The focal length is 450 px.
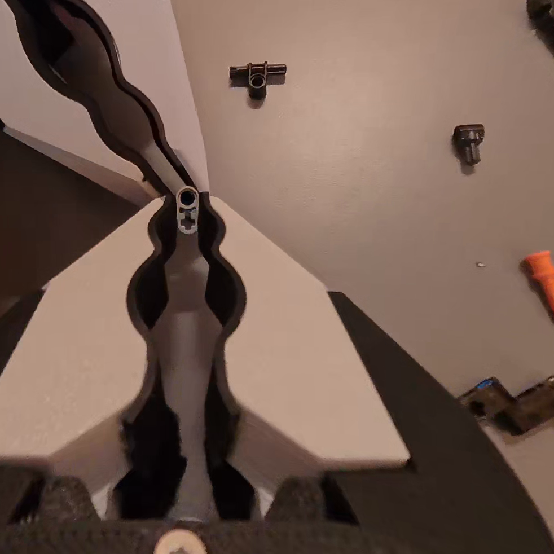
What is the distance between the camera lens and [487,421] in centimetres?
16.7

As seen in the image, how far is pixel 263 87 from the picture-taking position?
0.608 ft

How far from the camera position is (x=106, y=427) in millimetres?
65

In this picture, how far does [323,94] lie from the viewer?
19.3cm

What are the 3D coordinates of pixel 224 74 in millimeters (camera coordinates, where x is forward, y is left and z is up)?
(195, 25, 90)

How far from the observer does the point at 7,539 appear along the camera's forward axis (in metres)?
0.048

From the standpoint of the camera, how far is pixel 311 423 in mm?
72

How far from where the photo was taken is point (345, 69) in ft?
0.642

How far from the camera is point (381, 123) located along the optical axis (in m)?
0.190

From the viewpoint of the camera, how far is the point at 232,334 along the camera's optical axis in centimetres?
8.5
